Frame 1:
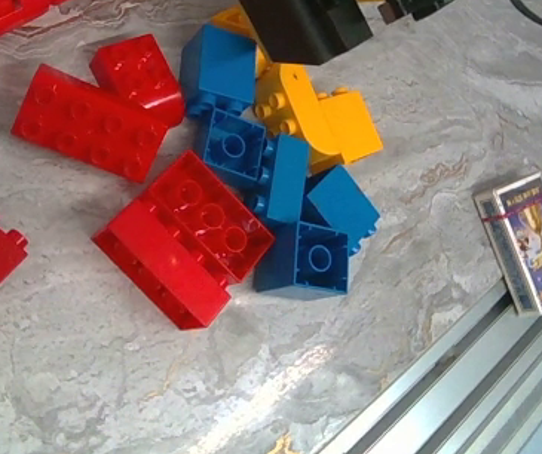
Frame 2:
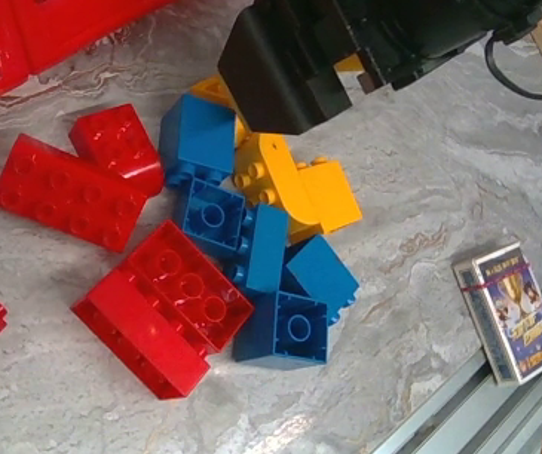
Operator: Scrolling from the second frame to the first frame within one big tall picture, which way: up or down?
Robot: down
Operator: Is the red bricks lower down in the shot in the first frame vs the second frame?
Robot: no
